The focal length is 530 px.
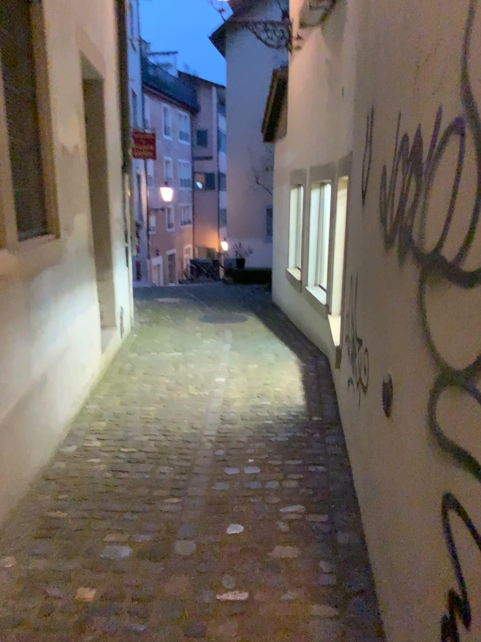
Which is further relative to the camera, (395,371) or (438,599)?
(395,371)

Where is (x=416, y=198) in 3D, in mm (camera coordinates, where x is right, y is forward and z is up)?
(452, 1360, 297)

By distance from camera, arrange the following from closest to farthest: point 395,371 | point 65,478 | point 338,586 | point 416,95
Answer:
point 416,95 < point 395,371 < point 338,586 < point 65,478

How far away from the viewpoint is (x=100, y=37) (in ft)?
15.0

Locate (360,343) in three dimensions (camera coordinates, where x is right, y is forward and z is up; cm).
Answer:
(55, 242, -13)

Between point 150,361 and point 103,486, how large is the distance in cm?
230

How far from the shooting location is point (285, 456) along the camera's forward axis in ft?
9.32

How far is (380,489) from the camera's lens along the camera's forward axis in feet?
5.69

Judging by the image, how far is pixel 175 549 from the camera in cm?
202

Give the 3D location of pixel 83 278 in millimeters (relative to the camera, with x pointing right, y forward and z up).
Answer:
(-1128, 3816, 256)

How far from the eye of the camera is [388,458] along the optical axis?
1.61m

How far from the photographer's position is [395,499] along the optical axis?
148 centimetres

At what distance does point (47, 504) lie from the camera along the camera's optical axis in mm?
2334

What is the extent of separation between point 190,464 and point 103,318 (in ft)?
7.06

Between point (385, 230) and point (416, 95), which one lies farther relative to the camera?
point (385, 230)

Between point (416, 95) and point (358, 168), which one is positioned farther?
point (358, 168)

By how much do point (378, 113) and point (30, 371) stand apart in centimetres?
190

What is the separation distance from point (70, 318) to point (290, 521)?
1.92m

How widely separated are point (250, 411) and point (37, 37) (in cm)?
249

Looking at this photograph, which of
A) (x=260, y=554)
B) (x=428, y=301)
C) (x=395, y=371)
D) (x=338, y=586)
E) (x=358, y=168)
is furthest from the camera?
(x=358, y=168)

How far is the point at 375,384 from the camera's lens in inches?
76.6

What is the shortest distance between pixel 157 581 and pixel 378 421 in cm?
94

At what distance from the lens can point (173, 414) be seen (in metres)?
3.52
